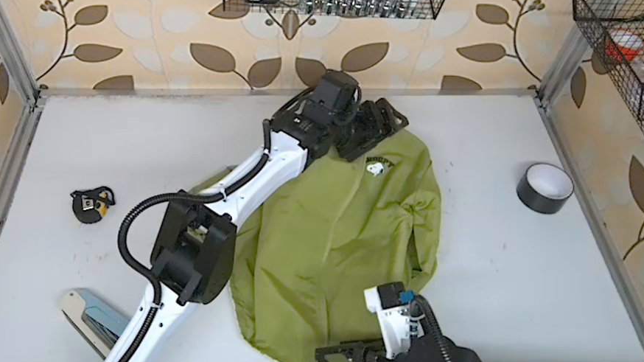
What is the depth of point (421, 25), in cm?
112.9
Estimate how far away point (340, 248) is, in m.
0.965
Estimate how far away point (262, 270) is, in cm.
89.6
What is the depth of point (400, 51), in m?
1.188
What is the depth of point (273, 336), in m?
0.849
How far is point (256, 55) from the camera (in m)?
1.192
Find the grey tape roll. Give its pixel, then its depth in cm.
(542, 188), 105.9 cm
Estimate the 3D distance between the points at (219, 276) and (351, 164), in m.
0.406
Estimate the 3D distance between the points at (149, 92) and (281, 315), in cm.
61.2
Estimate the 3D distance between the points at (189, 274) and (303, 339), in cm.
26.6
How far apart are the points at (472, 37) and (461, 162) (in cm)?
26.8
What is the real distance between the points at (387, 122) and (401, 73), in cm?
36.7
